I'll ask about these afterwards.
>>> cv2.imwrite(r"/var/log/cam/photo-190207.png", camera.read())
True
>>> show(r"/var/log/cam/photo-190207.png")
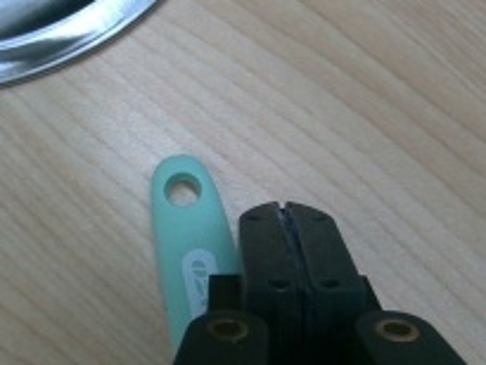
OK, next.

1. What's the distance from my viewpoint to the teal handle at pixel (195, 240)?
114 mm
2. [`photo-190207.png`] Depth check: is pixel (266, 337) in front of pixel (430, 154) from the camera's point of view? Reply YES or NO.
YES
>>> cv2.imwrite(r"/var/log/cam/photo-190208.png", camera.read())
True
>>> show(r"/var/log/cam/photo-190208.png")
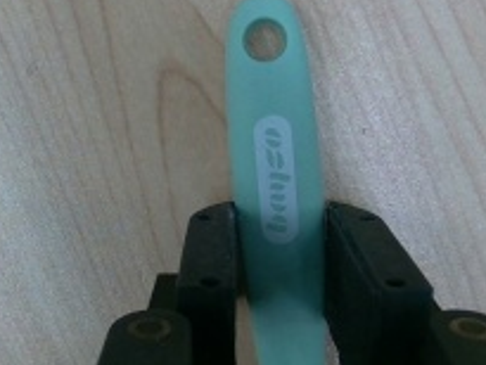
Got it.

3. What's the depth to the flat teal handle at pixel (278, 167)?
99 mm
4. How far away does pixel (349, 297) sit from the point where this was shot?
79 mm
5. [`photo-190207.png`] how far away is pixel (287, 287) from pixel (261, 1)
87 mm
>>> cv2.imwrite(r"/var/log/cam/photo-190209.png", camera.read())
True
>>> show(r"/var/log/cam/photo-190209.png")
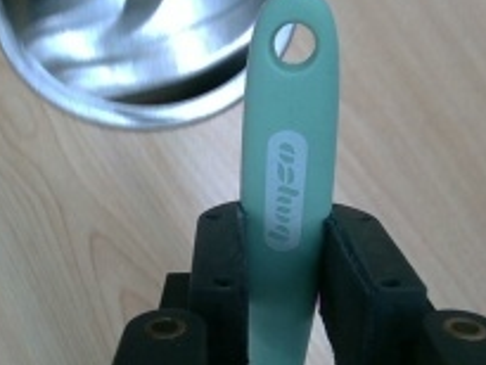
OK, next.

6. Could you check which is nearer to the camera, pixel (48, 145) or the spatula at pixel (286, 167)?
The spatula at pixel (286, 167)
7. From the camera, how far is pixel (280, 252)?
97 mm
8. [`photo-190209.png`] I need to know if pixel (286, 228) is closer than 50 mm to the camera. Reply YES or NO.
NO
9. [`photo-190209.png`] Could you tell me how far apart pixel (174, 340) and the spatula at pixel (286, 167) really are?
39 mm
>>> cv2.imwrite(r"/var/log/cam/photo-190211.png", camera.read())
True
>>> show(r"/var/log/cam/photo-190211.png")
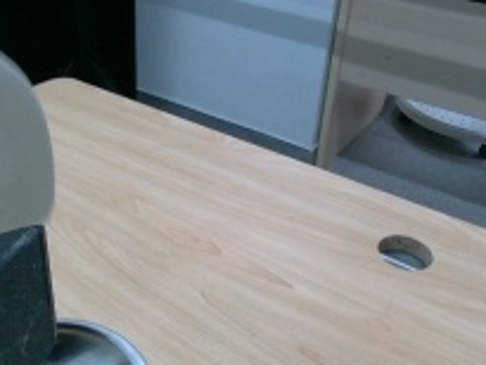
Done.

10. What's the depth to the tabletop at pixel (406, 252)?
473 mm
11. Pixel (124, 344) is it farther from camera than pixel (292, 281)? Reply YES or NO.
NO
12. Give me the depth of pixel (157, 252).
450 mm
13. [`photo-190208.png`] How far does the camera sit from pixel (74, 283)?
112 mm
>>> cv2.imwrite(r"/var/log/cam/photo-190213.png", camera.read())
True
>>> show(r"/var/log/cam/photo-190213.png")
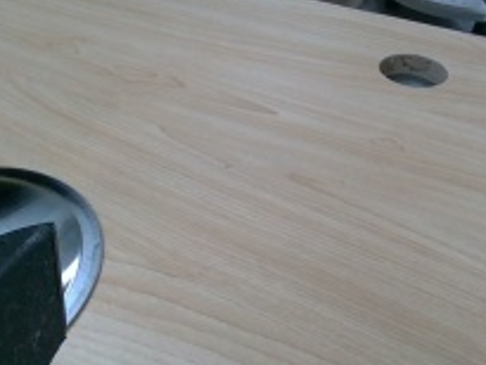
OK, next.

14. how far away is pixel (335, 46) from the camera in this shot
416 mm
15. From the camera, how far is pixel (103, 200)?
276 mm
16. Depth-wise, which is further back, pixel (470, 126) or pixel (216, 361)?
Pixel (470, 126)
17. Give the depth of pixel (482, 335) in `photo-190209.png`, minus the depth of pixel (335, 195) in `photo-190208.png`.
-41 mm
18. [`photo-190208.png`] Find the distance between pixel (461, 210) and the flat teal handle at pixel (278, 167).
41 mm
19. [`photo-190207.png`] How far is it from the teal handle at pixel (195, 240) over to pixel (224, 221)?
8 mm
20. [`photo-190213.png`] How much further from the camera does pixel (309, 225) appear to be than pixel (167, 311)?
40 mm
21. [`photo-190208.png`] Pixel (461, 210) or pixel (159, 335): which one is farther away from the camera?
Pixel (461, 210)
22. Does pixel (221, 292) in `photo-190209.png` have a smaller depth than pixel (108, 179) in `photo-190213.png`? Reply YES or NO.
YES
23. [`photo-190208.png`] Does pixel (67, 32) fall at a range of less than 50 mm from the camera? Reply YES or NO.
NO
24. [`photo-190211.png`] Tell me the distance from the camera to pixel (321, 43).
1534 mm
